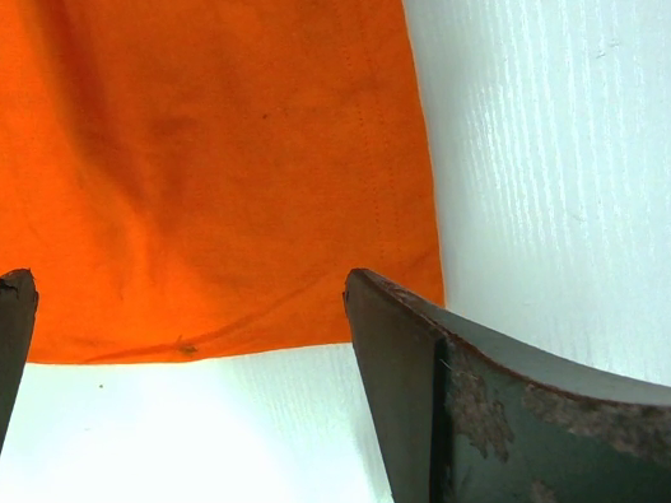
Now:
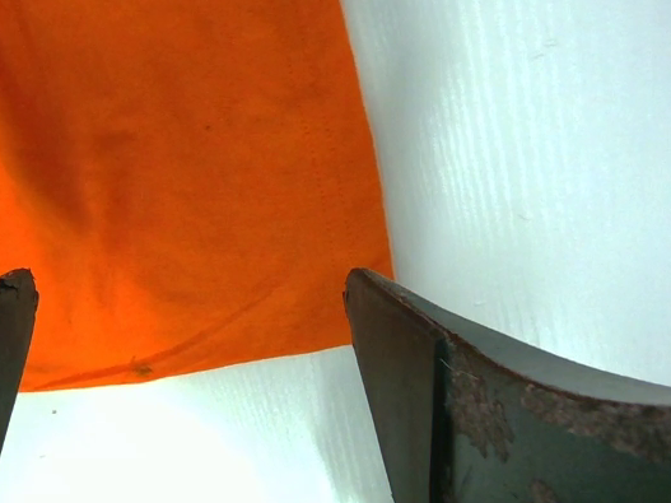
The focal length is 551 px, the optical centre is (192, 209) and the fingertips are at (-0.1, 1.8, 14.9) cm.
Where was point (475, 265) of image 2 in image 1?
[525, 264]
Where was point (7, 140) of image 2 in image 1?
[73, 121]
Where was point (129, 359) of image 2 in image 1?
[175, 338]
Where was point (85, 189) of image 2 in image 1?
[144, 170]
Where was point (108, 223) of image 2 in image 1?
[164, 204]
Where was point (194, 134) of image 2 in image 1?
[251, 122]
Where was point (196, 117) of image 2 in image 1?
[255, 106]
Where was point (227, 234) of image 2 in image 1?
[277, 221]
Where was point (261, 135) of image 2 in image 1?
[316, 125]
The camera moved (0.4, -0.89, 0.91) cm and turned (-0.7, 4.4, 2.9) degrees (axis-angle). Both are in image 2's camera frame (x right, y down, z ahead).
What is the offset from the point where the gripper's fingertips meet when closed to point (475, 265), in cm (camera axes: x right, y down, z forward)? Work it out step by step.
Match in image 1: (525, 264)
Lens distortion: small
Corrected for the turn = (525, 264) rotated by (0.7, -4.4, -2.9) degrees = (471, 240)
Parallax in y = 240 − 265 = -25 px
Pixels from centre = 240 − 209 = 31 px
Depth = (focal length × move down − pixels from centre × move ahead) ÷ parallax = (551 × (-0.89) − 31 × 0.91) ÷ (-25) = (-490.39 − 28.21) ÷ (-25) = -518.6 ÷ (-25) = 20.7 cm
Right of the camera = (x − centre x) × depth ÷ focal length = (475 − 192) × 20.7 ÷ 551 = 10.6 cm
Down from the camera = (y − centre y) × depth ÷ focal length = (265 − 209) × 20.7 ÷ 551 = 2.1 cm
Offset = (right, down, depth) − fingertips = (10.6, 2.1, 20.7) − (-0.1, 1.8, 14.9) = (10.7, 0.3, 5.8) cm
Between the fingers? no
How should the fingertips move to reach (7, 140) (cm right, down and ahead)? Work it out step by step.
Match in image 1: (73, 121)
Lens distortion: small
Corrected for the turn = (73, 121) rotated by (0.7, -4.4, -2.9) degrees = (23, 120)
Parallax in y = 120 − 140 = -20 px
Pixels from centre = 120 − 209 = -89 px
Depth = (focal length × move down − pixels from centre × move ahead) ÷ parallax = (551 × (-0.89) − (-89) × 0.91) ÷ (-20) = (-490.39 − (-80.99)) ÷ (-20) = -409.4 ÷ (-20) = 20.5 cm
Right of the camera = (x − centre x) × depth ÷ focal length = (7 − 192) × 20.5 ÷ 551 = -6.9 cm
Down from the camera = (y − centre y) × depth ÷ focal length = (140 − 209) × 20.5 ÷ 551 = -2.6 cm
Offset = (right, down, depth) − fingertips = (-6.9, -2.6, 20.5) − (-0.1, 1.8, 14.9) = (-6.8, -4.4, 5.6) cm
Between the fingers? no
